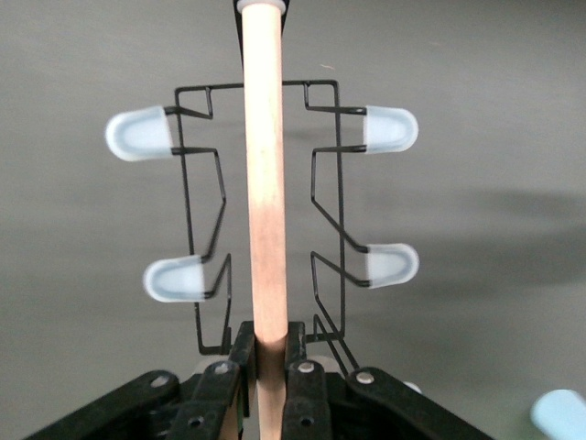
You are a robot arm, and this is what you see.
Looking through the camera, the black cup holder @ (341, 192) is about 45 cm away.
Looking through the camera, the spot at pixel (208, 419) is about 9 cm away.
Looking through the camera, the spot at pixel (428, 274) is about 48 cm away.
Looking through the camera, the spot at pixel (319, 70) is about 42 cm away.
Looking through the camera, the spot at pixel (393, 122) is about 15 cm away.
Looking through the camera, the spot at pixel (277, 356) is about 14 cm away.
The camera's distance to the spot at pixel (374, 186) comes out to 45 cm.
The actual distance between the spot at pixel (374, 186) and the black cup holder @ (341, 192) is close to 4 cm.
